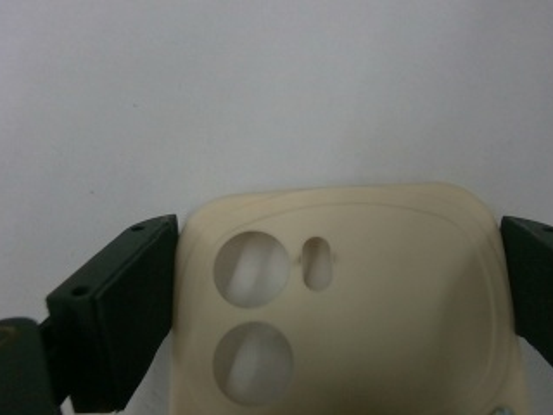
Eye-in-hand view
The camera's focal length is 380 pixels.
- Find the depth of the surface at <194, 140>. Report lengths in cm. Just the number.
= 12
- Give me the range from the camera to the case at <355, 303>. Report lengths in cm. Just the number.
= 8
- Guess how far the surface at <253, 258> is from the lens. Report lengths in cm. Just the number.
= 9
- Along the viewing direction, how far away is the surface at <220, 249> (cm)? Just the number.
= 9
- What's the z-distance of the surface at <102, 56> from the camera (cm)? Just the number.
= 12
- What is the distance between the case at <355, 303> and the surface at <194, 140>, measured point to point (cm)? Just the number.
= 7
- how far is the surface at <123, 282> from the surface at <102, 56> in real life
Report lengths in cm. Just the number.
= 9
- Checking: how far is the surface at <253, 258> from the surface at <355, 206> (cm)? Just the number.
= 3
